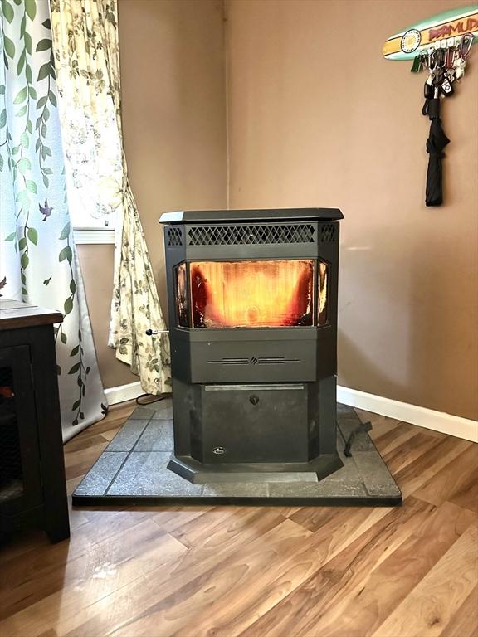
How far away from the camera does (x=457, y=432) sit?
1.85 metres

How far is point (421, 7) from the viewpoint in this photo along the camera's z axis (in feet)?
5.84

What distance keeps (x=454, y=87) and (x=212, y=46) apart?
1414mm

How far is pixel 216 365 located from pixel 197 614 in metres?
0.69

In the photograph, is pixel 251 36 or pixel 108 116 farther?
pixel 251 36

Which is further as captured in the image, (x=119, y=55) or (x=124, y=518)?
(x=119, y=55)

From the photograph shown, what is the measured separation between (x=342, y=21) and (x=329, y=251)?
1326 millimetres

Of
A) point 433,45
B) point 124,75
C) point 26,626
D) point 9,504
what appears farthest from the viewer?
point 124,75

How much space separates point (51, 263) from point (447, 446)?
5.88 feet

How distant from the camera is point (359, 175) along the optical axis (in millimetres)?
2068

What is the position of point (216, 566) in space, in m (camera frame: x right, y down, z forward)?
(-0.06, 0.64, 1.13)

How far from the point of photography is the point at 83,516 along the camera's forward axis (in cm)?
135

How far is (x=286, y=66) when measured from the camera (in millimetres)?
2289

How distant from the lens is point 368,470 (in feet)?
5.04

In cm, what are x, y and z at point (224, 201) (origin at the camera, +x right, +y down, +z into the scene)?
(-9, -72, 269)

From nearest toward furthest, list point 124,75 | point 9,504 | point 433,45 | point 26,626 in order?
point 26,626
point 9,504
point 433,45
point 124,75

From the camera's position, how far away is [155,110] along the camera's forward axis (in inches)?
89.4

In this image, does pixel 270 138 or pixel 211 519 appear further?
pixel 270 138

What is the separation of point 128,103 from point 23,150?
26.1 inches

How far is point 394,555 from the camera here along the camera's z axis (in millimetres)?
1161

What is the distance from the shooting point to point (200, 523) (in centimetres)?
131

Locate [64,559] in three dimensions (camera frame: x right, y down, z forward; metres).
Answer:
(-0.46, 0.64, 1.17)

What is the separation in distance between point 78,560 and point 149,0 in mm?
2433
